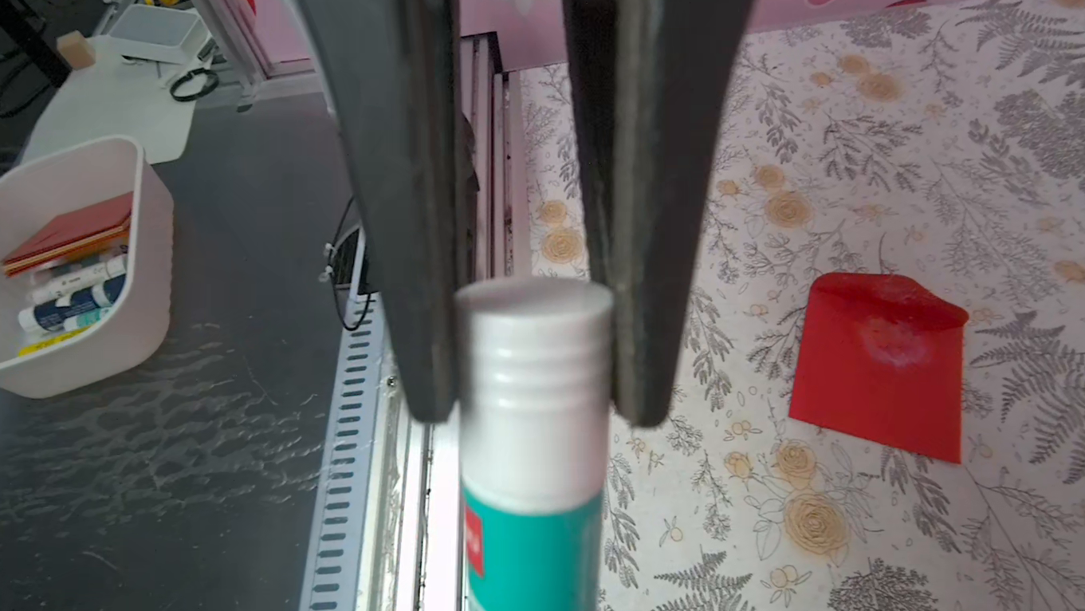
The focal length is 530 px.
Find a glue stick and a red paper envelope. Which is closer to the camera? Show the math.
Glue stick: pixel (534, 327), depth ≈ 6.1 cm
Red paper envelope: pixel (880, 353), depth ≈ 38.6 cm
Depths: 6.1 < 38.6
Closer to the camera: glue stick
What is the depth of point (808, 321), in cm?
40.6
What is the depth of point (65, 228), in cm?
49.1
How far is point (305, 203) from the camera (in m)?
0.52
